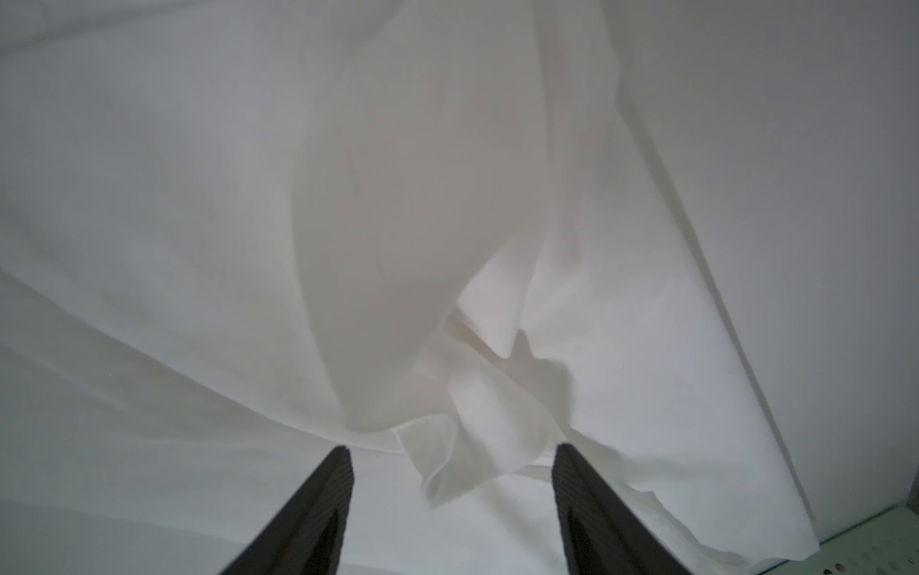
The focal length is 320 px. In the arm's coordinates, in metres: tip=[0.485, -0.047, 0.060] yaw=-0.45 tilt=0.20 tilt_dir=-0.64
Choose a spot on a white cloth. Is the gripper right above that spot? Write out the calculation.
White cloth: at (288, 180)
Going straight down, the gripper lands at: (431, 350)
Error right in the picture ≈ -0.041 m
Error up in the picture ≈ 0.068 m
Picture right, in the arm's axes = (cos(yaw), sin(yaw)) = (cos(-0.45), sin(-0.45)) = (0.900, -0.435)
Picture up, in the arm's axes = (-sin(yaw), cos(yaw)) = (0.435, 0.900)
Move = error right × picture right + error up × picture up = -0.041 × (0.900, -0.435) + 0.068 × (0.435, 0.900) = (-0.007, 0.079) m
Target = tip + move = (0.485, -0.047) + (-0.007, 0.079) = (0.478, 0.032) m
Length of the move = √((-0.007)² + 0.079²) = 0.079 m
Lined up (within 0.02 m)? 0.079 ≥ 0.02, so no
